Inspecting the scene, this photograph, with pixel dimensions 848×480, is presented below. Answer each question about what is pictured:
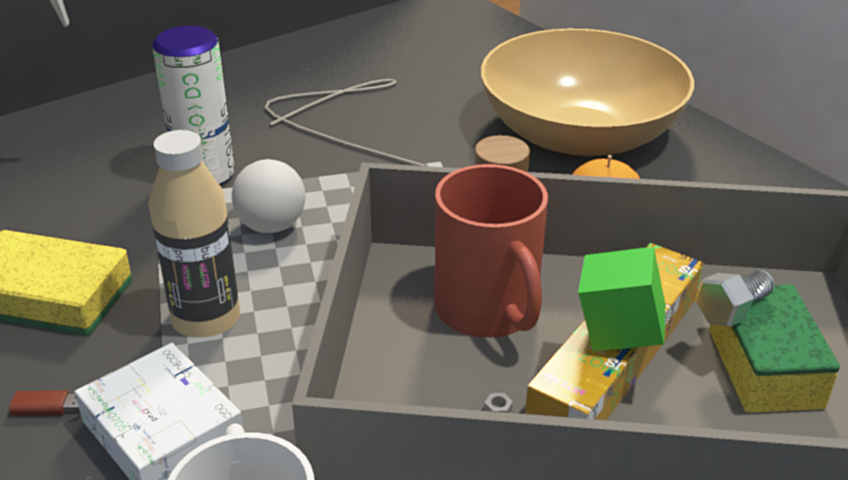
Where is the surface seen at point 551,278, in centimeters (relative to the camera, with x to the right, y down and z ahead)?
(9.9, 3.0, 78.4)

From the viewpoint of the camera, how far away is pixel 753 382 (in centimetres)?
65.3

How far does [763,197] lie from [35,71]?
0.723 meters

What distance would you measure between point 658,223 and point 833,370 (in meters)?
0.182

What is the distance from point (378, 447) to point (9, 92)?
65.2cm

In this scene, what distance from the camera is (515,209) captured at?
2.444 ft

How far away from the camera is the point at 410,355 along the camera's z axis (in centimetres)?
71.4

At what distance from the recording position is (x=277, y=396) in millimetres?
685

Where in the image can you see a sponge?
(778, 355)

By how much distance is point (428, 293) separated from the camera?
2.524 feet

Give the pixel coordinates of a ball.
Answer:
(268,196)

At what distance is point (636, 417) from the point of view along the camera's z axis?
66.7cm

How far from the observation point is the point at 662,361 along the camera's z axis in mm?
710

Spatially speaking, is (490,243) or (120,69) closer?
(490,243)

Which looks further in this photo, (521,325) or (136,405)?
(521,325)

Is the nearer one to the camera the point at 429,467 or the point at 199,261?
the point at 429,467

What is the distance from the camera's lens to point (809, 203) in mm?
756

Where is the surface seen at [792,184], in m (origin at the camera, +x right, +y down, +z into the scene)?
(0.328, -0.049, 0.900)

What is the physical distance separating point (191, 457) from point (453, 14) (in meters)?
0.798
